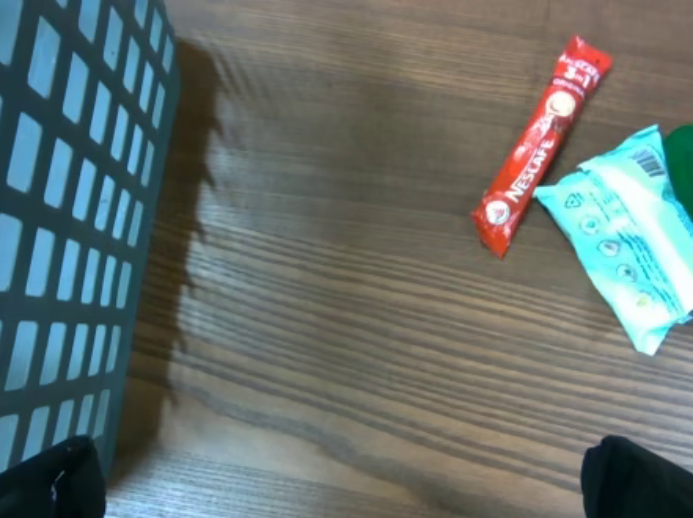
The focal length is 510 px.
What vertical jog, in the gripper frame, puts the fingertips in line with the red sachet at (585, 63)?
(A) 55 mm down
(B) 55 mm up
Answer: B
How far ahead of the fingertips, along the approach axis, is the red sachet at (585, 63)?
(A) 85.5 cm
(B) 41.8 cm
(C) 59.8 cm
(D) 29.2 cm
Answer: D
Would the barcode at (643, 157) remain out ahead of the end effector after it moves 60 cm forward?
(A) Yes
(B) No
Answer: B
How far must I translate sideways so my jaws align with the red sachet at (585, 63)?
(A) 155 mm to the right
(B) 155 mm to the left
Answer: A
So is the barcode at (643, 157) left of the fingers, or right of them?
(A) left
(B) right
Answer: B
